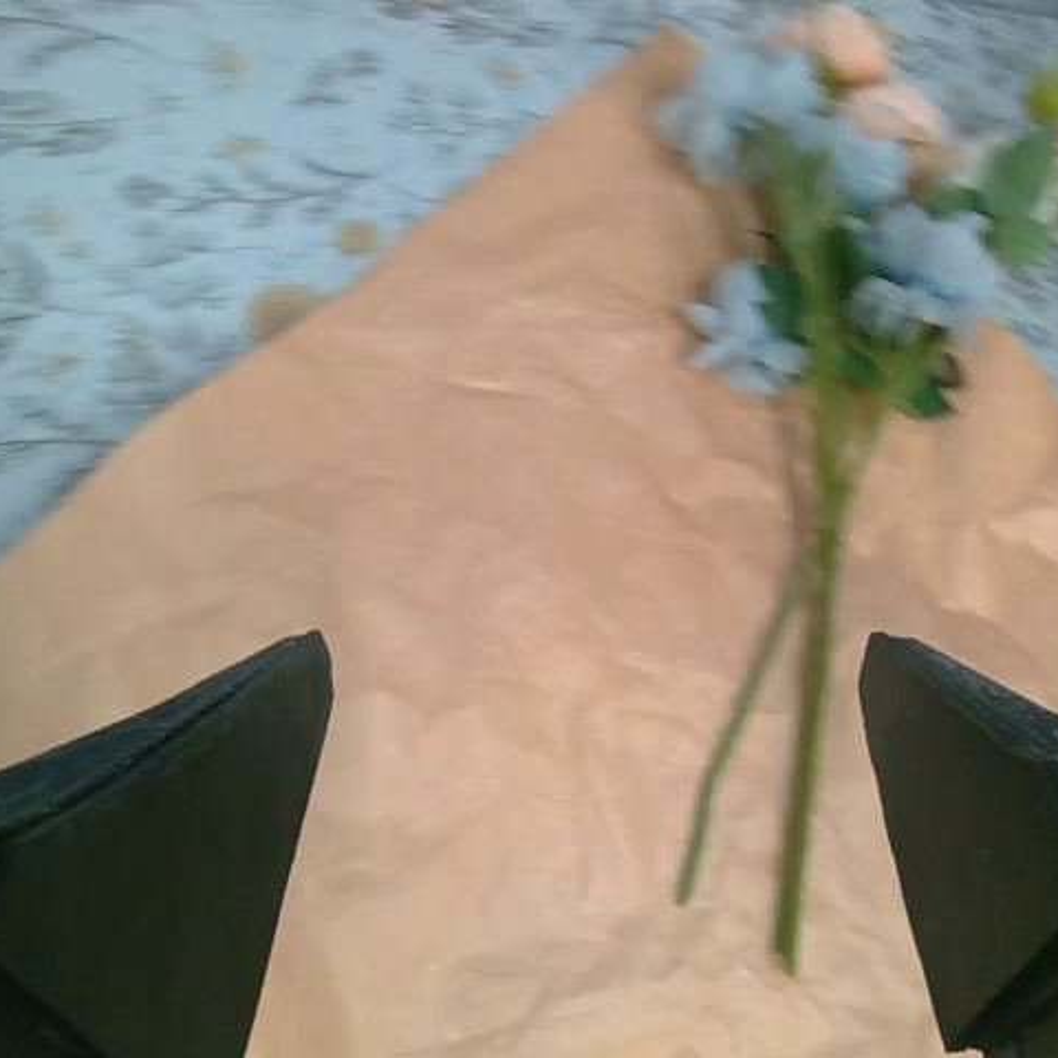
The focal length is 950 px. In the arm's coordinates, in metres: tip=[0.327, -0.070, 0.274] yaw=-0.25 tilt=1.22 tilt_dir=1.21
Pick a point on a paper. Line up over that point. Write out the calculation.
Paper: pixel (459, 486)
Where the gripper would land: (411, 780)
Gap right in the image ≈ 0.012 m
Gap up in the image ≈ 0.127 m
Image right, in the arm's axes = (cos(yaw), sin(yaw)) = (cos(-0.25), sin(-0.25)) = (0.969, -0.247)
Image up, in the arm's axes = (-sin(yaw), cos(yaw)) = (0.247, 0.969)
Move = gap right × image right + gap up × image up = 0.012 × (0.969, -0.247) + 0.127 × (0.247, 0.969) = (0.043, 0.120) m
Goal = tip + move = (0.327, -0.070) + (0.043, 0.120) = (0.370, 0.050) m
Distance to move = √(0.043² + 0.120²) = 0.127 m
Lined up already (within 0.02 m)? 0.127 ≥ 0.02, so no
